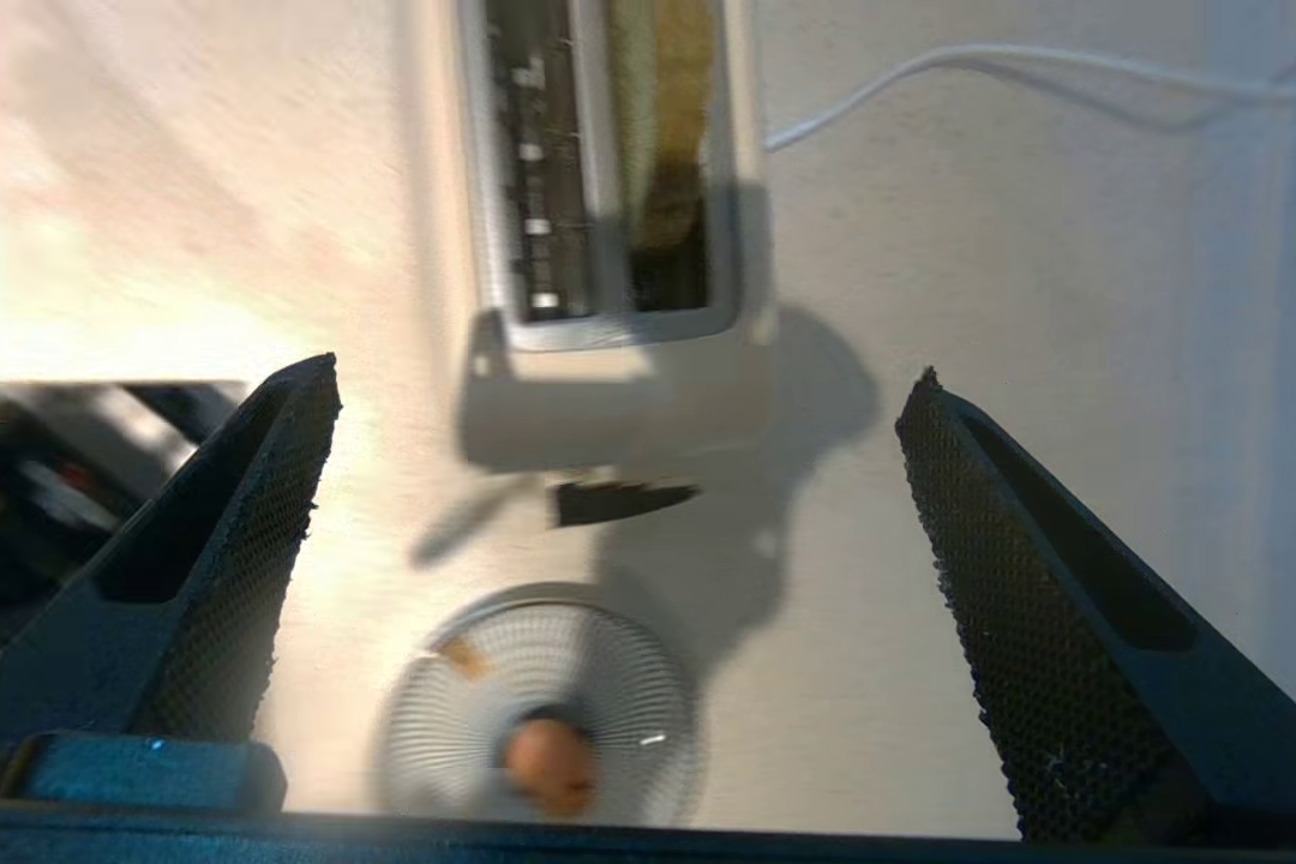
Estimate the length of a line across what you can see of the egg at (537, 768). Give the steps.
Real size ≈ 4.7 cm
Endpoints: (505, 768), (595, 768)
Size in pixels = 595 - 505 = 90 px
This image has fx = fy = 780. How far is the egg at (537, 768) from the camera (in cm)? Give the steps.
Distance from the camera = focal length × real size / size in pixels = 780 × 4.7 / 90 = 40.7 cm
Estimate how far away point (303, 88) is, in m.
0.38
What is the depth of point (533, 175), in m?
0.24
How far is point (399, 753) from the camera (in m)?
0.40
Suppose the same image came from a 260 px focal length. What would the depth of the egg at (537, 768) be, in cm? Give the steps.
Distance from the camera = focal length × real size / size in pixels = 260 × 4.7 / 90 = 13.6 cm
